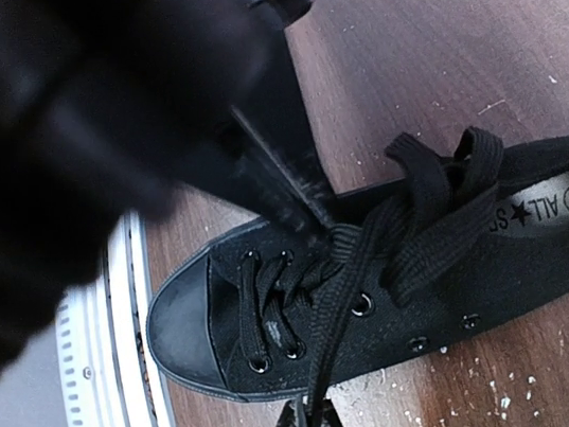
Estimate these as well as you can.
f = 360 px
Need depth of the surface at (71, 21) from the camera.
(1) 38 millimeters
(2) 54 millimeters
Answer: (1) 38 millimeters
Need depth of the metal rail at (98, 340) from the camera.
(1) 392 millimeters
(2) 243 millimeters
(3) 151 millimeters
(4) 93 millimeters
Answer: (2) 243 millimeters
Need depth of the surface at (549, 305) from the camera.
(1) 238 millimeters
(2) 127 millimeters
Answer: (2) 127 millimeters
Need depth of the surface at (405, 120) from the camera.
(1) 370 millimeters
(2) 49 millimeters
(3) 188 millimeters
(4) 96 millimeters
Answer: (3) 188 millimeters
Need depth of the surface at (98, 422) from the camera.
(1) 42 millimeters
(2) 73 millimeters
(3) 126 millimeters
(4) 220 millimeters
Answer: (4) 220 millimeters
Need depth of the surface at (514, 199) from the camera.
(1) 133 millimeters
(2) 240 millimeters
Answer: (1) 133 millimeters
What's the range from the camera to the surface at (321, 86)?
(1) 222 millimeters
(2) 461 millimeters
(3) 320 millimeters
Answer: (1) 222 millimeters
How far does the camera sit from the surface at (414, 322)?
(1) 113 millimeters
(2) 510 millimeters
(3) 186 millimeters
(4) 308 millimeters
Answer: (1) 113 millimeters
